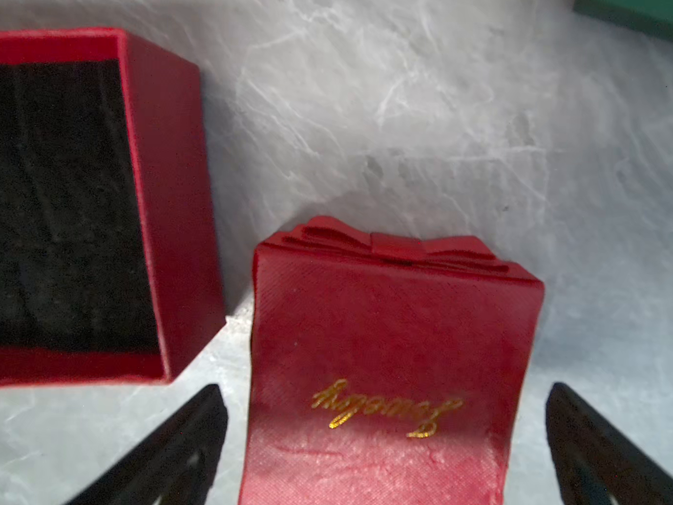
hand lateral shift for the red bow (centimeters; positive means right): 2.2
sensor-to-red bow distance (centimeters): 9.8
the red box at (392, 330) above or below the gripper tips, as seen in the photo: above
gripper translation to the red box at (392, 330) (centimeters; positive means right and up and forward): [0.2, 1.7, 0.9]
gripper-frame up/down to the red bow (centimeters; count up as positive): 3.5
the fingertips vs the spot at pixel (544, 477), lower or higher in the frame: higher
